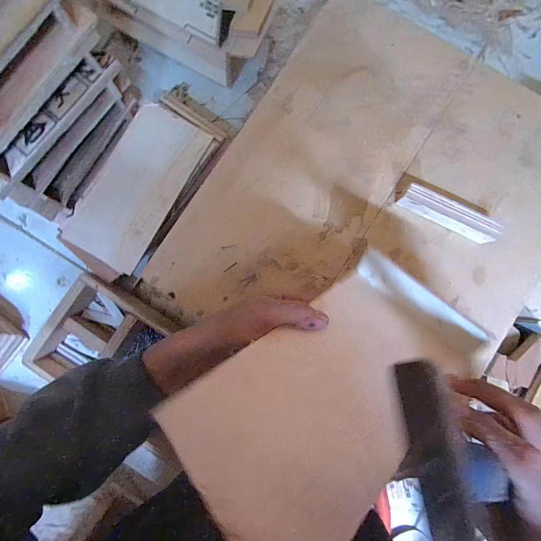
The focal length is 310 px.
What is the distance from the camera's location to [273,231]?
1.320 ft

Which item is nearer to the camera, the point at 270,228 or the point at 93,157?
the point at 270,228

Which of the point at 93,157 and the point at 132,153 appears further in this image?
the point at 93,157

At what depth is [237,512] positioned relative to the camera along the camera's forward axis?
6.34 inches

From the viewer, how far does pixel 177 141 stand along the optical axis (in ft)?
1.526

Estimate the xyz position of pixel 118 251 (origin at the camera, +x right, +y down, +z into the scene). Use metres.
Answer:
(-0.226, -0.029, 0.454)

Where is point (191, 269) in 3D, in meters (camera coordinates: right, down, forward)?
(-0.102, -0.002, 0.397)

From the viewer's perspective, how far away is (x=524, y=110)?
40.7cm

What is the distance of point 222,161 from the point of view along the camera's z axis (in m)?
0.412

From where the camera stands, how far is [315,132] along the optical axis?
41.3 centimetres

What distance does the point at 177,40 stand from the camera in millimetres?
532

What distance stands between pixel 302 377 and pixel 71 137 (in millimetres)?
472

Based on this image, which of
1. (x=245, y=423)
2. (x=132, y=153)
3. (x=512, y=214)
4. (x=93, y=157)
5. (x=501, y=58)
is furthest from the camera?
(x=501, y=58)

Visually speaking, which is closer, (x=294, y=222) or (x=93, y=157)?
(x=294, y=222)

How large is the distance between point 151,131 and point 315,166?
256mm

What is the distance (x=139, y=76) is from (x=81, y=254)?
355 millimetres

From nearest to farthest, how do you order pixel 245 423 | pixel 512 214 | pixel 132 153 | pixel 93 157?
pixel 245 423
pixel 512 214
pixel 132 153
pixel 93 157

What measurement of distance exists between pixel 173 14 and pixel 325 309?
567 mm

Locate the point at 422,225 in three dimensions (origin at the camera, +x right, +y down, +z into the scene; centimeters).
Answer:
(19.7, -5.8, 39.7)

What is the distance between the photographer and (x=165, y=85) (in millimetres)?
568

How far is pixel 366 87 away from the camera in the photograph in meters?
0.414

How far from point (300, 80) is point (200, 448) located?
17.51 inches

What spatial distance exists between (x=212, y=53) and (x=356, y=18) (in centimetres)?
24.9
